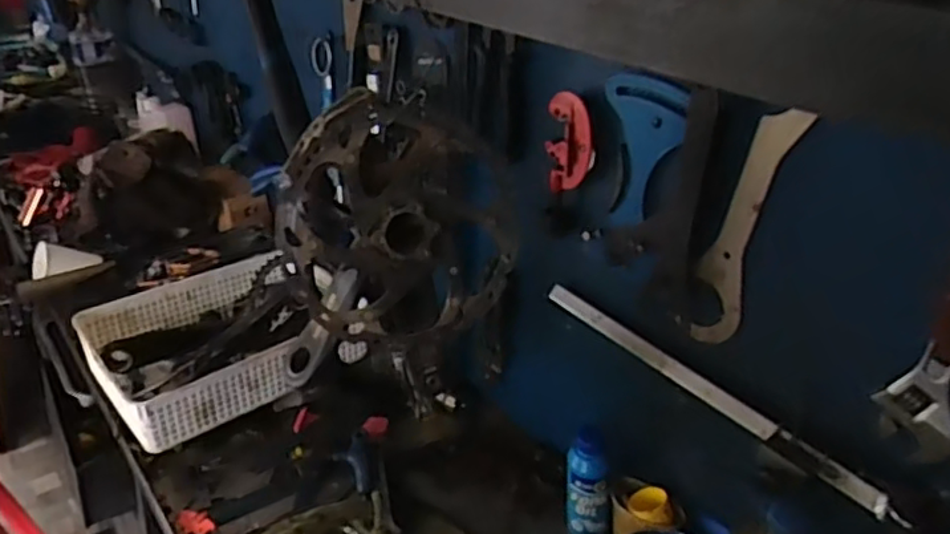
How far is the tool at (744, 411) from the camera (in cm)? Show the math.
Edges: (549, 290), (906, 523)
Actual size across the line of sight ≈ 40.0 cm
Size in the image = √((906 − 549)² + (523 − 290)²) = 426 px
Focal length ≈ 740 px
Distance = focal length × actual size / size in the image = 740 × 40.0 / 426 = 69.5 cm
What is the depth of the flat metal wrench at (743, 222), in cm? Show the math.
Edges: (787, 110), (701, 342)
Actual size across the line of sight ≈ 21.0 cm
Size in the image = √((787 − 701)² + (342 − 110)²) = 247 px
Distance = focal length × actual size / size in the image = 740 × 21.0 / 247 = 62.9 cm
